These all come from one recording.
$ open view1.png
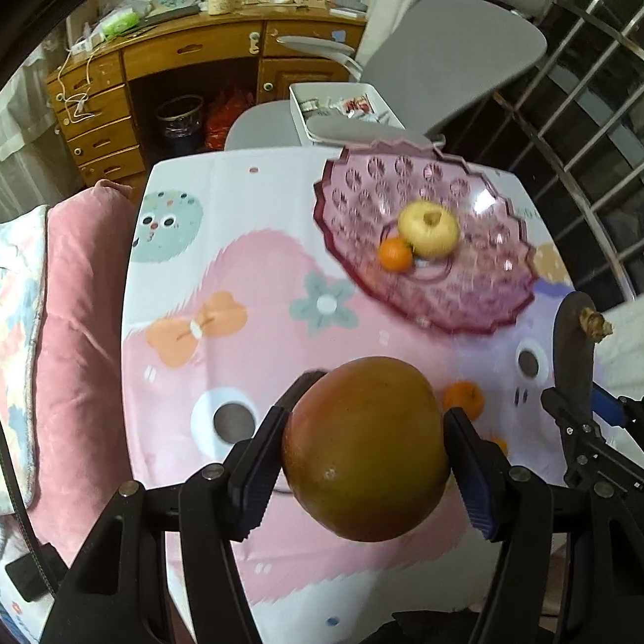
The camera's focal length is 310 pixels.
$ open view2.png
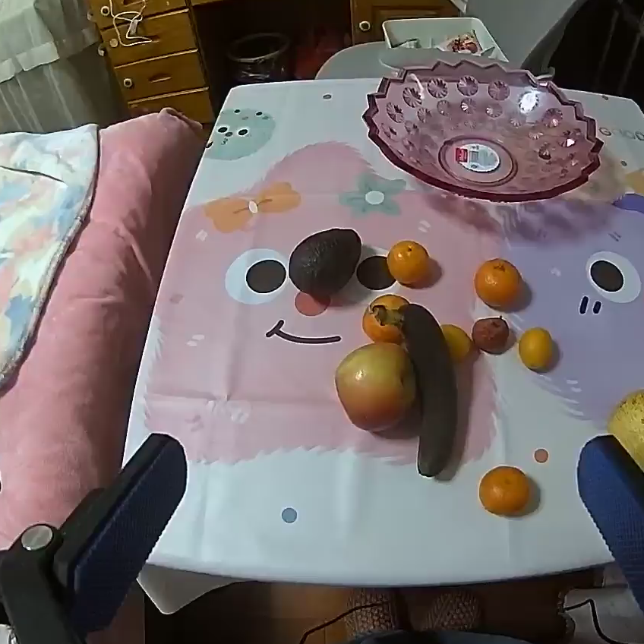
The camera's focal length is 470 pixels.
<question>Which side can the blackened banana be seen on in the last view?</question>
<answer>Right.</answer>
